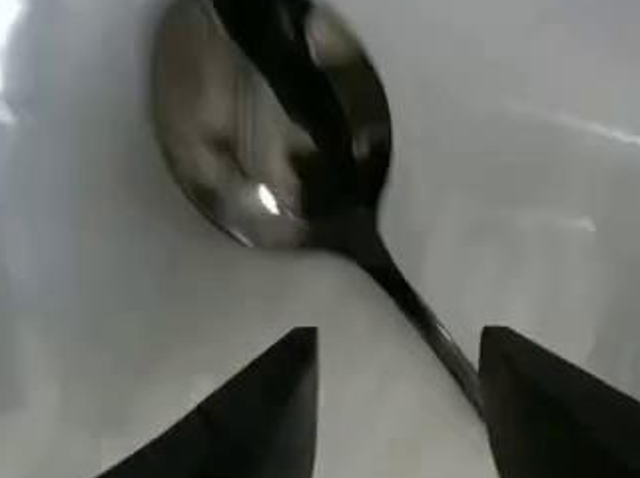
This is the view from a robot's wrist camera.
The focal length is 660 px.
The end-effector-frame vertical offset from the gripper line to the black spoon at (288, 124) comes out to 4 centimeters up.
Taken left-right from the claw, the black spoon at (288, 124) is located 2 centimeters to the left.
Seen from the camera, the black spoon at (288, 124) lies at a depth of 12 centimeters.
